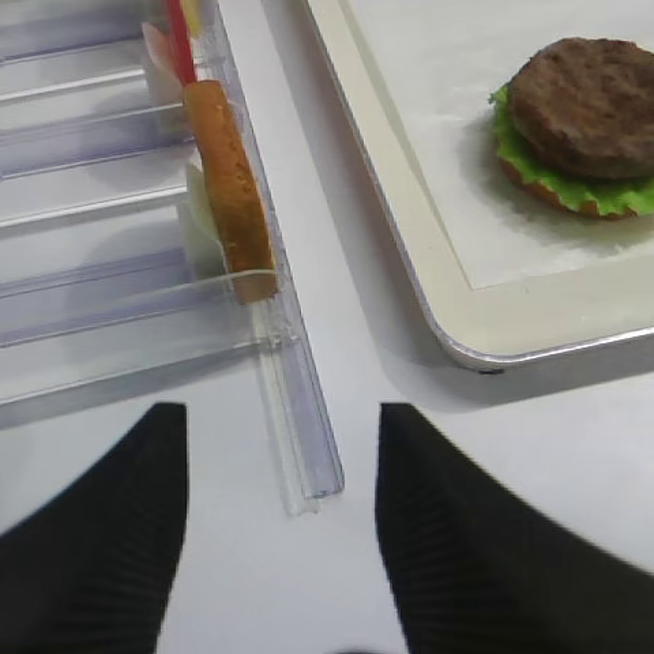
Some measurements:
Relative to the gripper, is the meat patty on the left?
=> no
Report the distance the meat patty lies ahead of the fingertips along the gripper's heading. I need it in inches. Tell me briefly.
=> About 9.4 in along the axis.
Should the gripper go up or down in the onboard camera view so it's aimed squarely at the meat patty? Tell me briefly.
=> Up, in the camera frame.
